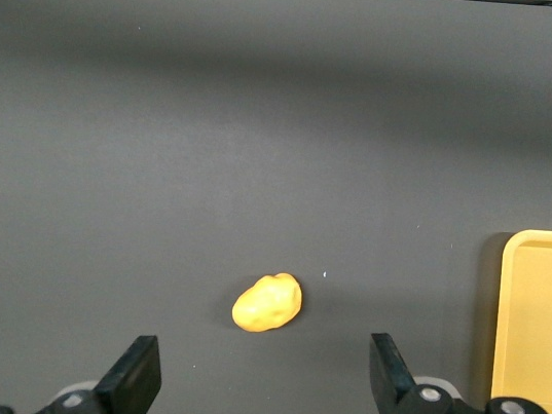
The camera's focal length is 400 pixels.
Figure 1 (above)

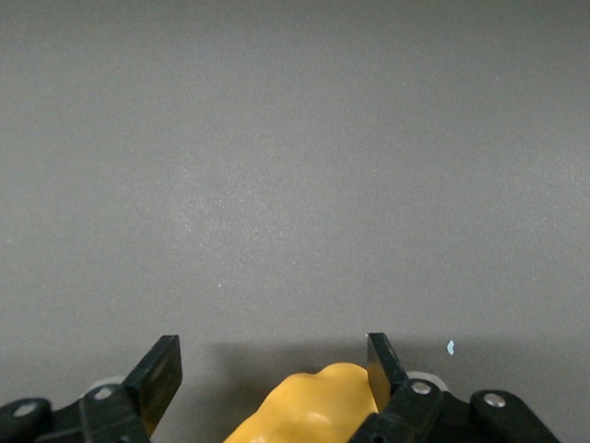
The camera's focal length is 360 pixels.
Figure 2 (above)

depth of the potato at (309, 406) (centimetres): 14.0
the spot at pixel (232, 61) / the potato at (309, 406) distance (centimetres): 19.8
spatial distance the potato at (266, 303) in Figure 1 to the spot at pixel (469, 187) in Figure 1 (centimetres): 31.7
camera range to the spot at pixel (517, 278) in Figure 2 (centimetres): 19.3
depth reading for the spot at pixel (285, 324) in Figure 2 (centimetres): 19.4
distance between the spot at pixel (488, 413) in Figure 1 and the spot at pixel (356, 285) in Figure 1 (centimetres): 45.2
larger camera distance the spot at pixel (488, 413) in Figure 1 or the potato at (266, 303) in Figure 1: potato at (266, 303) in Figure 1
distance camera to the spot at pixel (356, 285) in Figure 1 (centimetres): 54.3
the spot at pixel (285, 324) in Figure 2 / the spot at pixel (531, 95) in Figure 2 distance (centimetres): 19.6
